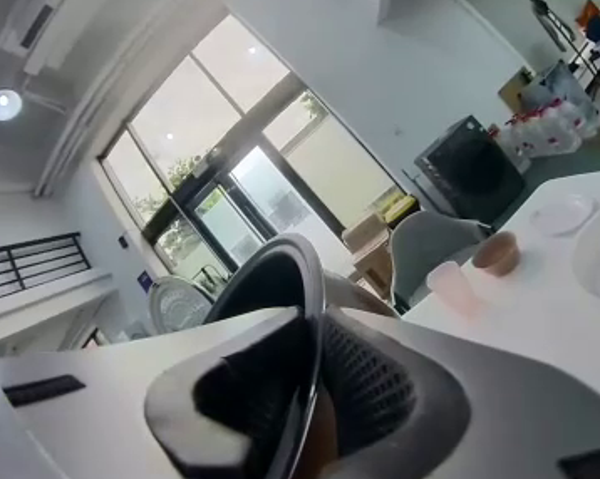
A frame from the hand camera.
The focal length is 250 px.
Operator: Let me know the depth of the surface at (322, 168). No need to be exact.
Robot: Its depth is about 386 centimetres.
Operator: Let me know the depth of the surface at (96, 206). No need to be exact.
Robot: Its depth is about 475 centimetres.
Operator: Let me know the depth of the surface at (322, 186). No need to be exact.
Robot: Its depth is about 393 centimetres.
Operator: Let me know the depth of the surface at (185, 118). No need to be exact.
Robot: Its depth is about 423 centimetres.
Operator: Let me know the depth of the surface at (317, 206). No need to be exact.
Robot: Its depth is about 400 centimetres.
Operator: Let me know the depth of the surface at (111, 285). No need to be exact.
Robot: Its depth is about 497 centimetres.
